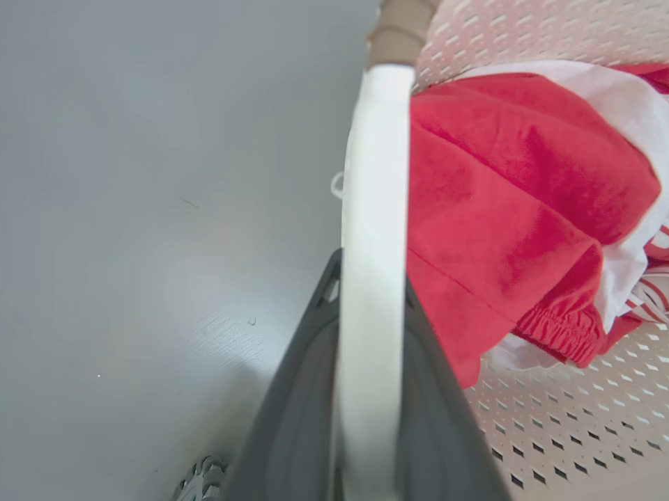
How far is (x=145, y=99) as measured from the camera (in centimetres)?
21.8

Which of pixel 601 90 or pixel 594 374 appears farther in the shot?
pixel 594 374

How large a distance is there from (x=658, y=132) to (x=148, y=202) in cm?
27.7

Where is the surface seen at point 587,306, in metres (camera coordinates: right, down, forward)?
(0.121, 0.027, 0.155)

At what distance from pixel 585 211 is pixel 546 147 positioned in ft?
0.127

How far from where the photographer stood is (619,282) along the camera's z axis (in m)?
0.168

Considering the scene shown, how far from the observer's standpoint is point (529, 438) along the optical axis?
7.00 inches

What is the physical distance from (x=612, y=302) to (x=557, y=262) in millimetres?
79

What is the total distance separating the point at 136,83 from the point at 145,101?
0.014 meters

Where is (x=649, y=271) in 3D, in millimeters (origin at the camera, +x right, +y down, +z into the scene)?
(207, 14, 207)

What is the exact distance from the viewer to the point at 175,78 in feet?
0.710

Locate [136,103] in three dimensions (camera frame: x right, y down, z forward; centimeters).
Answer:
(-12.8, -9.5, 21.9)

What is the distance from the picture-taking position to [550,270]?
127mm

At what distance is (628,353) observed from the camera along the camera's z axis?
209mm

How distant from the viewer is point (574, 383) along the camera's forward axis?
199 mm

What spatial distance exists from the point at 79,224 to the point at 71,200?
1.7 cm

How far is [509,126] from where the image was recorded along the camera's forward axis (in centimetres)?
12.6

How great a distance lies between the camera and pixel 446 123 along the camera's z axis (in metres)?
0.128

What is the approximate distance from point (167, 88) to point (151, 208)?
0.256 ft

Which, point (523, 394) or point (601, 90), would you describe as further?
point (523, 394)

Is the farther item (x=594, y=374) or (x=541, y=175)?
(x=594, y=374)
